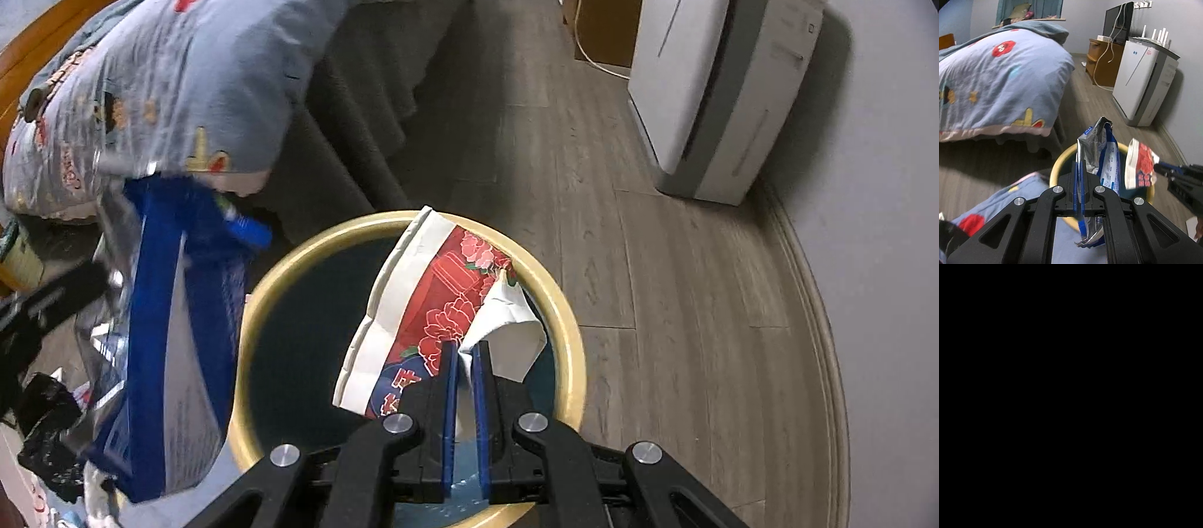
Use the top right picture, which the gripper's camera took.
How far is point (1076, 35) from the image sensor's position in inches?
82.27

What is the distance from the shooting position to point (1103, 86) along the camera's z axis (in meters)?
1.27

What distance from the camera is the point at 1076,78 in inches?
53.85

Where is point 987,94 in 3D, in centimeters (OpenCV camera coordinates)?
(-23.6, -10.4, 28.2)

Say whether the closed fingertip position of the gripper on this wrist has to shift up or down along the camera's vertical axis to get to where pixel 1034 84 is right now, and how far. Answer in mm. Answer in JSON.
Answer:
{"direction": "up", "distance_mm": 136}

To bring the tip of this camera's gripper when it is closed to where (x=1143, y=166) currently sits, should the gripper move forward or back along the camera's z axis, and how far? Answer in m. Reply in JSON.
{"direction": "forward", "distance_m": 0.071}

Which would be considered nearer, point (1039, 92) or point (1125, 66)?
point (1039, 92)

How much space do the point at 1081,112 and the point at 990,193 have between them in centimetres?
75.5

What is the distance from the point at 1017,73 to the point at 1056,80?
9.4cm

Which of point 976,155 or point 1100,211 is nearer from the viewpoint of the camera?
point 1100,211

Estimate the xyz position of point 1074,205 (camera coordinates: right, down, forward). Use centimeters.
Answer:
(0.2, 4.5, 6.8)

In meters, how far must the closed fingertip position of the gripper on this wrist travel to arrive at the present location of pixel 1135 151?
0.14

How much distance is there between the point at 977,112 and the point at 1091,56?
135.2 centimetres

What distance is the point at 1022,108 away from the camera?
0.25 meters

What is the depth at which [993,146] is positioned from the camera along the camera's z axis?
0.61 meters

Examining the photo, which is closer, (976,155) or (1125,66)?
(976,155)

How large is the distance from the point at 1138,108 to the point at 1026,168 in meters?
0.75

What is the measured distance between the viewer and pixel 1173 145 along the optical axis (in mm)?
645

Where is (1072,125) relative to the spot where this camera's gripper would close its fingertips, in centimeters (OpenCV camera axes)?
(-0.1, -8.1, 65.6)

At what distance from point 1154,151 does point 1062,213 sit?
0.82 metres

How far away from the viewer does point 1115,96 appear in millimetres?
996

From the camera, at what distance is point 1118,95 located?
93.6cm

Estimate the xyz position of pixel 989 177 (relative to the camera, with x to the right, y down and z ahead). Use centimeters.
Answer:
(-39.7, 21.5, 48.0)

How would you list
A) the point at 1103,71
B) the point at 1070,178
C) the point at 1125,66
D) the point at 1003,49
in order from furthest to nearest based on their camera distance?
the point at 1103,71 → the point at 1125,66 → the point at 1003,49 → the point at 1070,178

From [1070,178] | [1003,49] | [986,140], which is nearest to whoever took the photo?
[1070,178]

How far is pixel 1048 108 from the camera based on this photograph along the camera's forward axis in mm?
256

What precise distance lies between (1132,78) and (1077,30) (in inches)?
87.34
